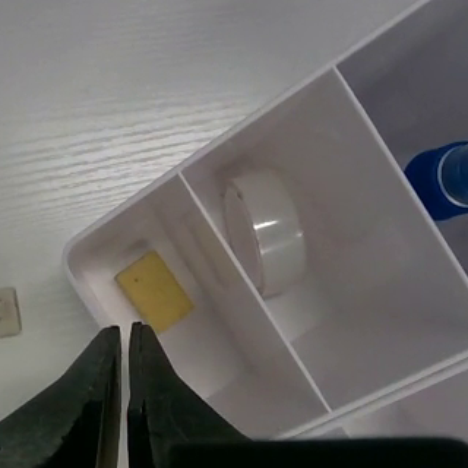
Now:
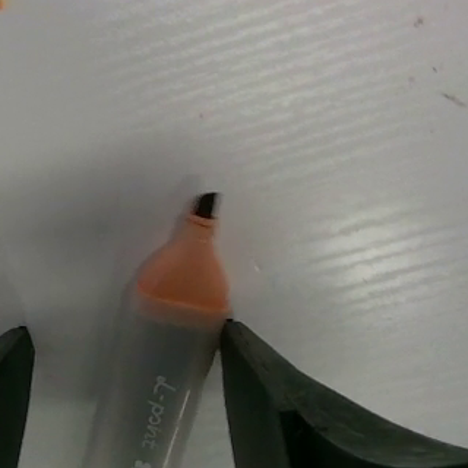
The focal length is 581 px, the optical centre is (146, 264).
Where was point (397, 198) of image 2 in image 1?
out of view
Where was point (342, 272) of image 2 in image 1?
out of view
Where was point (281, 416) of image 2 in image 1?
on the gripper
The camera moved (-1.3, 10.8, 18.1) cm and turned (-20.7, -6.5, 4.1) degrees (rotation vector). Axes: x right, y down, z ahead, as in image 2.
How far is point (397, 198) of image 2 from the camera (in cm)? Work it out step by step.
In image 1: out of view, so can't triangulate
Estimated depth ≈ 14.0 cm
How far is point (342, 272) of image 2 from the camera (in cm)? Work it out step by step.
In image 1: out of view, so can't triangulate
Estimated depth ≈ 14.6 cm
